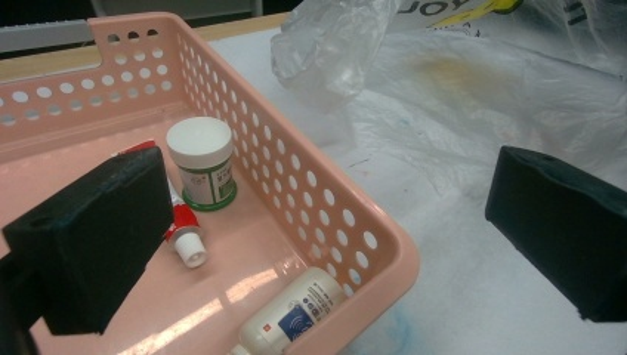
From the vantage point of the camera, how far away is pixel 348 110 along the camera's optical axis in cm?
33.6

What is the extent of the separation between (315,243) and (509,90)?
0.35 meters

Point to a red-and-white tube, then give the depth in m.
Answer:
(185, 232), 0.194 m

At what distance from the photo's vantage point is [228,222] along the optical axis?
224 millimetres

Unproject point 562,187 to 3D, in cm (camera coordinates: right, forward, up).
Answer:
(5.0, 6.5, -0.2)

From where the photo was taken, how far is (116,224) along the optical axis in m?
0.06

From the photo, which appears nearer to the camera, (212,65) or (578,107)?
(212,65)

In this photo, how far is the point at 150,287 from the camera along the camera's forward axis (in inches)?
7.37

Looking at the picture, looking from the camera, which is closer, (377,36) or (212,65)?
(212,65)

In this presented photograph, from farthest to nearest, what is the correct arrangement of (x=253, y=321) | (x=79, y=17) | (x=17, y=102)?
1. (x=79, y=17)
2. (x=17, y=102)
3. (x=253, y=321)

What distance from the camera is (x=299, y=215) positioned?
7.58 inches

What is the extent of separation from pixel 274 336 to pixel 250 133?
0.12 metres

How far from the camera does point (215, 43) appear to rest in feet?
1.38

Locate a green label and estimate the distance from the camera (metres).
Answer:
(201, 164), 0.197 metres

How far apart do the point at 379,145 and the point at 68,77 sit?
0.27 metres

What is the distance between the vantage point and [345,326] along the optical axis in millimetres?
104

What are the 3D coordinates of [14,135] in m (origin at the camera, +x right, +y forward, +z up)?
(-0.239, 0.254, 0.034)

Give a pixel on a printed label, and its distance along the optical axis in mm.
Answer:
[292,315], 154 mm

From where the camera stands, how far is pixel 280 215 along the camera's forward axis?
0.710 ft

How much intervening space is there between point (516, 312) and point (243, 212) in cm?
19.0
